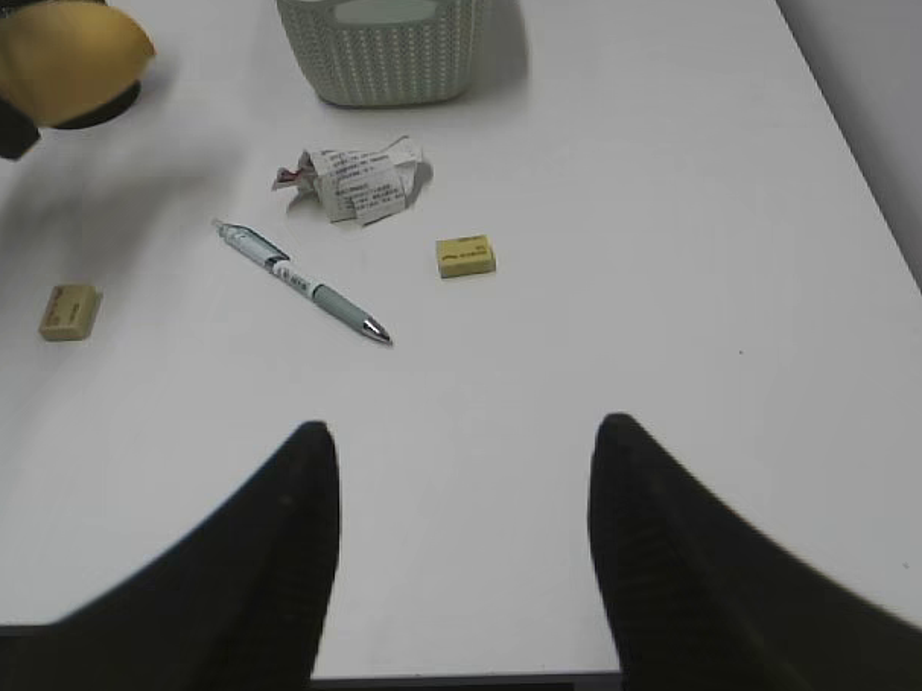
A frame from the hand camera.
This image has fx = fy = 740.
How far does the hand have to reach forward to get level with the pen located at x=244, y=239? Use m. 0.337 m.
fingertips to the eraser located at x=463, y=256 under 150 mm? no
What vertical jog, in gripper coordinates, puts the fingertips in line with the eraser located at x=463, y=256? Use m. Move 0.075 m down.
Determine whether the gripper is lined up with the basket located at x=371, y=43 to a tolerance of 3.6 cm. no
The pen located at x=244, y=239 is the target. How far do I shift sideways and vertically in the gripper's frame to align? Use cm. The gripper should go 12.9 cm to the left and 7.1 cm down.
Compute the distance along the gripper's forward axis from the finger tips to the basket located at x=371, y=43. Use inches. That'd be 16.5 in.
